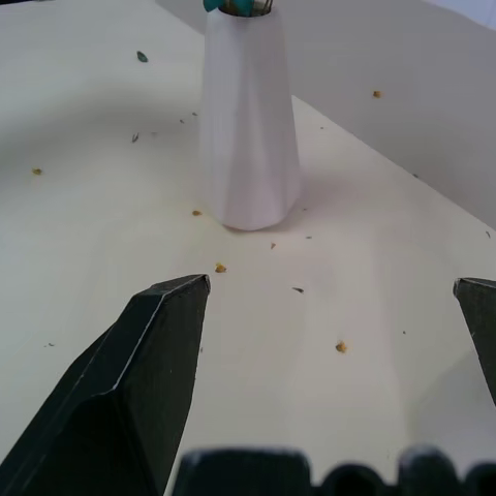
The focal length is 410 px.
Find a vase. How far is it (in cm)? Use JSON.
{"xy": [249, 157], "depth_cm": 26.5}
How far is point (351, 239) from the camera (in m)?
0.32
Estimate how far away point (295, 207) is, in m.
0.34
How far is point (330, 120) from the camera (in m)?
0.43
